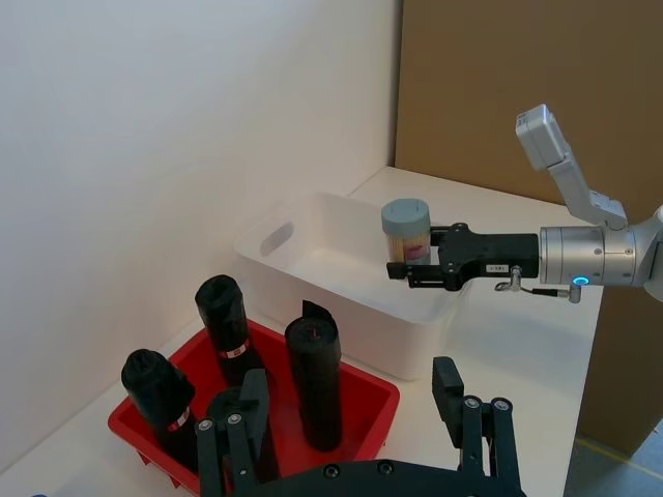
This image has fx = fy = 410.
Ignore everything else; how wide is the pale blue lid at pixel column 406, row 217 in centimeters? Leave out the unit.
4.9
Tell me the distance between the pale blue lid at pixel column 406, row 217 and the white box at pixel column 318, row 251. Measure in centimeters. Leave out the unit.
31.1
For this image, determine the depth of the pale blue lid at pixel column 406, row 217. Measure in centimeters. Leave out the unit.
41.8
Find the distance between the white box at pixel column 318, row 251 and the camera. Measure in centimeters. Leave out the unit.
70.9
